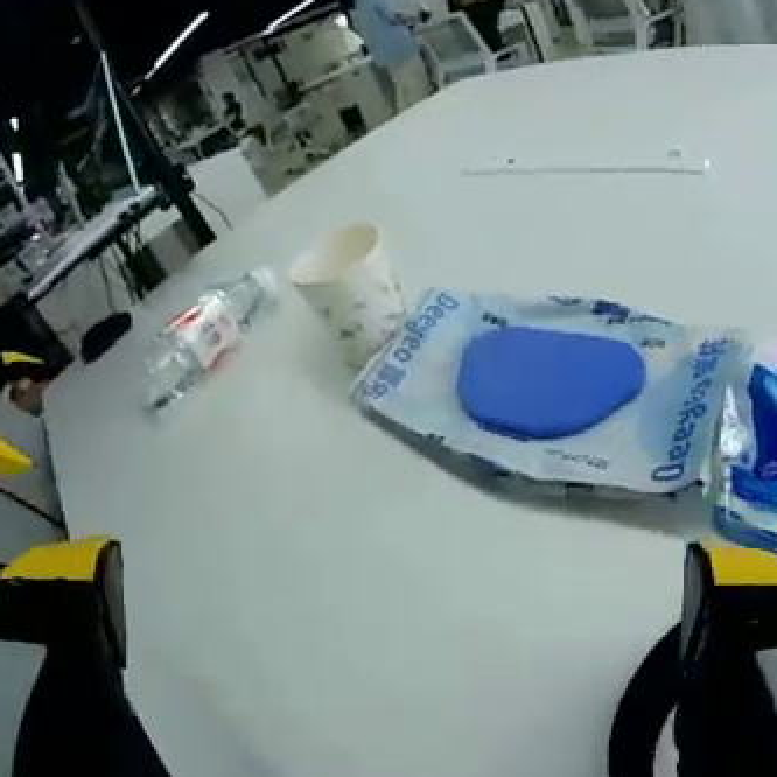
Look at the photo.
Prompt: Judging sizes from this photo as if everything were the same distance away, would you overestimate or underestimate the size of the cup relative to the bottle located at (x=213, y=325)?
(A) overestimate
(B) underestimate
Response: (A) overestimate

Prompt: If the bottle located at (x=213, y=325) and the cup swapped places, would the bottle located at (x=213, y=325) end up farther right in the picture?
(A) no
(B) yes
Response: (B) yes

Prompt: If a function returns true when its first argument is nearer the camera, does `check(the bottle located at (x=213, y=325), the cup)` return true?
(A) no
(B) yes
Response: (A) no

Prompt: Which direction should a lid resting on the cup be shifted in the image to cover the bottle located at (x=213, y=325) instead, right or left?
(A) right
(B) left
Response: (B) left

